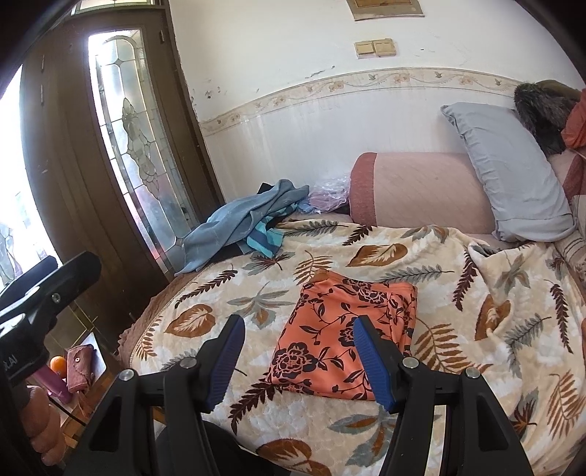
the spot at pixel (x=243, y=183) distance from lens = 1310mm.
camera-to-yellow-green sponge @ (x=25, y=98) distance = Yellow-green sponge not found.
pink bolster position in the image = (x=421, y=190)
